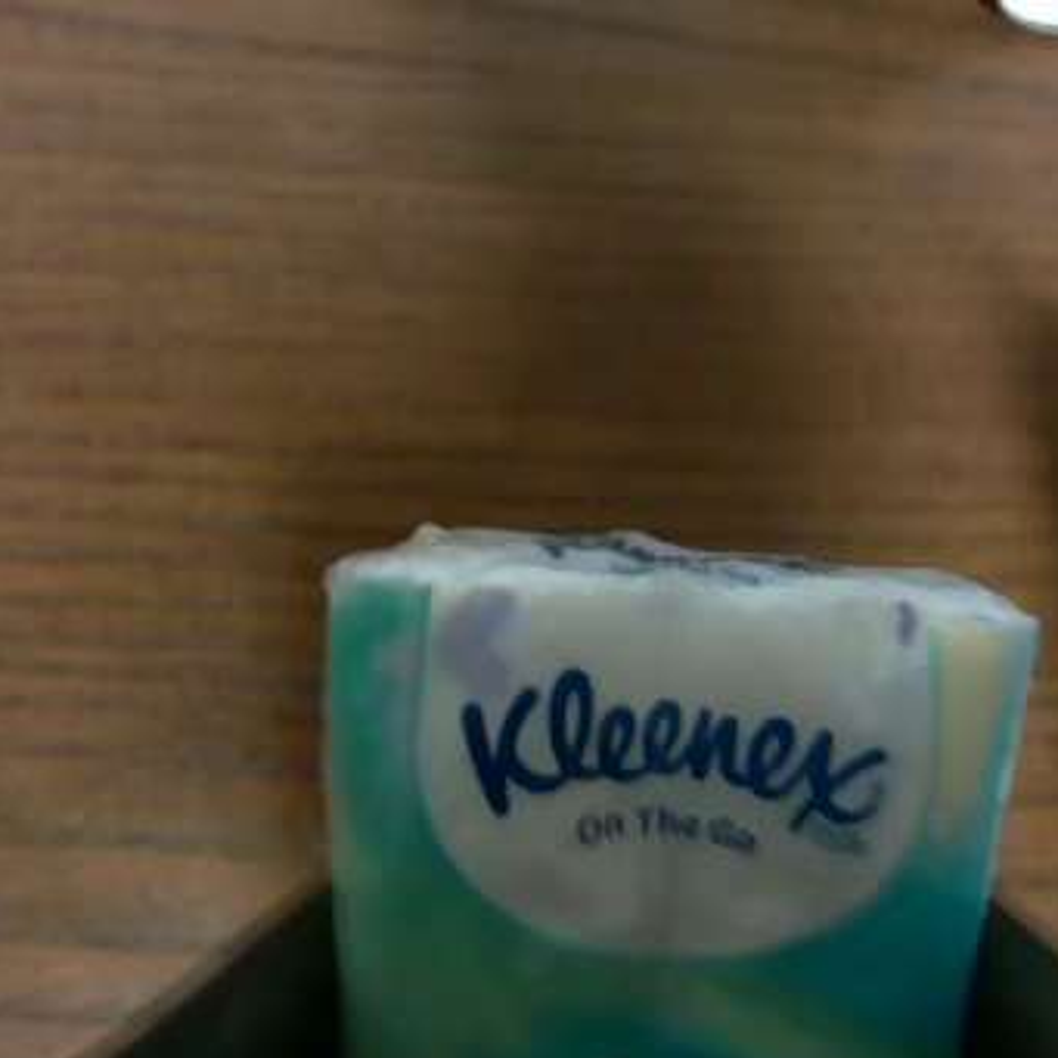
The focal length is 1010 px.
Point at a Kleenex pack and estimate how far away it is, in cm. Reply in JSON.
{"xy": [674, 743], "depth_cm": 7.3}
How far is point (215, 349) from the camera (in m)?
0.144
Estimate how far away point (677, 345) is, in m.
0.154
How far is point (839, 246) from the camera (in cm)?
15.9
